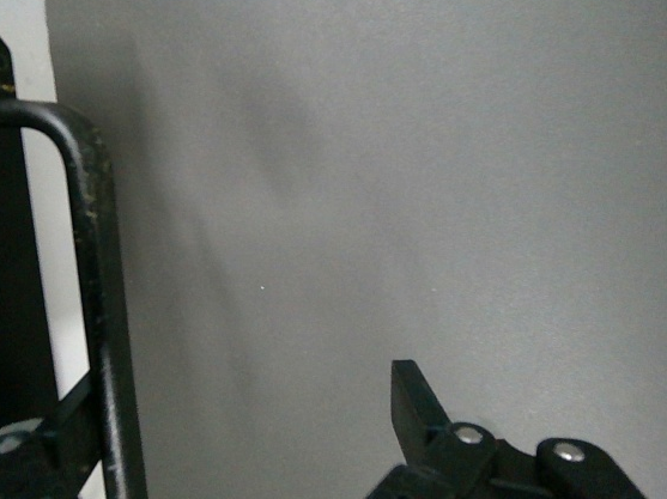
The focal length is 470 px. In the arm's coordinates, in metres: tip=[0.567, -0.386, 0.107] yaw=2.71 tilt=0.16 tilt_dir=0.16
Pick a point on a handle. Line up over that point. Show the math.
Handle: at (92, 285)
Going straight down, the gripper lands at: (295, 286)
Offset right in the image ~ -0.031 m
Offset up in the image ~ 0.054 m
Image right, in the arm's axes = (cos(yaw), sin(yaw)) = (cos(2.71), sin(2.71)) = (-0.908, 0.418)
Image up, in the arm's axes = (-sin(yaw), cos(yaw)) = (-0.418, -0.908)
Move = offset right * image right + offset up * image up = -0.031 * (-0.908, 0.418) + 0.054 * (-0.418, -0.908) = (0.006, -0.062) m
New position = tip + move = (0.567, -0.386) + (0.006, -0.062) = (0.573, -0.448) m
Distance to move = sqrt(0.006**2 + (-0.062)**2) = 0.062 m
Lined up to begin with (within 0.02 m)? 0.062 >= 0.02, so no
